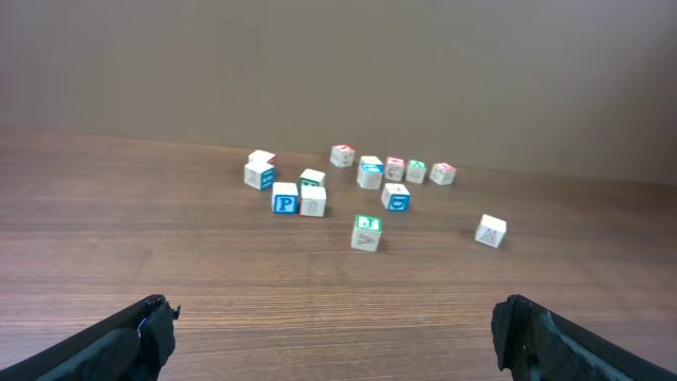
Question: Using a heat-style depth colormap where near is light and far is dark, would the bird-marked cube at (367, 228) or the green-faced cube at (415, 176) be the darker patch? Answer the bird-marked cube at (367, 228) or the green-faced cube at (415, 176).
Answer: The green-faced cube

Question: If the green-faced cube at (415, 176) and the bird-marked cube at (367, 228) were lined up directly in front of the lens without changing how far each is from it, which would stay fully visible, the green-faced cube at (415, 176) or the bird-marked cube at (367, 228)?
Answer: The bird-marked cube

